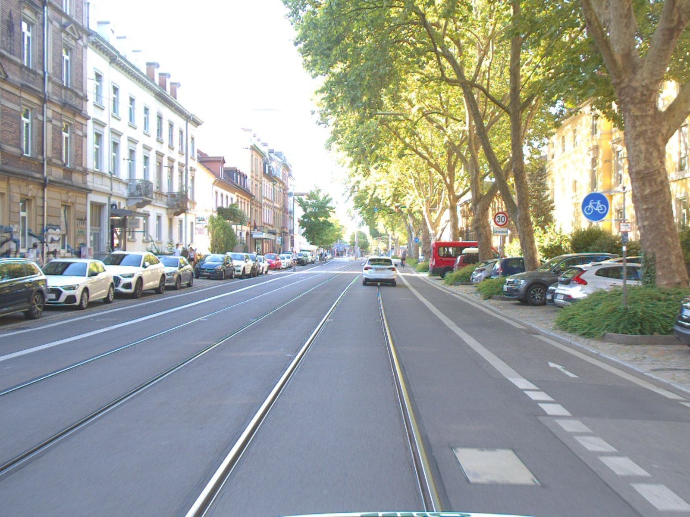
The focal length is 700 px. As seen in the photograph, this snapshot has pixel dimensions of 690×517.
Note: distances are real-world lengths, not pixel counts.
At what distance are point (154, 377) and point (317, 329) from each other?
5.92 metres

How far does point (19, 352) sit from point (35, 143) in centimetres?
2262

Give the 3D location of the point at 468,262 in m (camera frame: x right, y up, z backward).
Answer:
(7.53, -0.23, -42.29)

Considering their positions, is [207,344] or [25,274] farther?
[25,274]

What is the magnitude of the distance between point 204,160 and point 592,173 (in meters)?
39.4

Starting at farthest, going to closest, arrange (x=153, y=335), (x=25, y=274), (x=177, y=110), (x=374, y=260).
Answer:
(x=177, y=110) → (x=374, y=260) → (x=25, y=274) → (x=153, y=335)

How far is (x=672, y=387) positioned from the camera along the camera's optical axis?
30.2 feet

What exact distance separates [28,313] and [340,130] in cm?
3080

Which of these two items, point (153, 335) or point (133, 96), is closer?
point (153, 335)

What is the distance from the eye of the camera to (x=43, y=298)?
1861cm

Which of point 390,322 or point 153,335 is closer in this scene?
point 153,335

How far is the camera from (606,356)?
1211 cm

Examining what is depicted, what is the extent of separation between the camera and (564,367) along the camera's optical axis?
10374 millimetres

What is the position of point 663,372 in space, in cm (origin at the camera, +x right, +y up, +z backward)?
(483, -164, -1036)

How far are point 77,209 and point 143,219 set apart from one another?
1121 centimetres

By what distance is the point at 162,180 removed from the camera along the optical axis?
51.4 m

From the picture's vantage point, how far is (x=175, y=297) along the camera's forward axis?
1044 inches

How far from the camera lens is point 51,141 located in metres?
32.9

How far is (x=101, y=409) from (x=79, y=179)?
3149 centimetres

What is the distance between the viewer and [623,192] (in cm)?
4590

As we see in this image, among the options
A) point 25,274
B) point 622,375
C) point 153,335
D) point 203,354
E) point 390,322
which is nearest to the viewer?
point 622,375

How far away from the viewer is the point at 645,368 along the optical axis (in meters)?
10.7

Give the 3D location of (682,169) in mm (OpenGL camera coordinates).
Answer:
(18643, 4720, -37659)
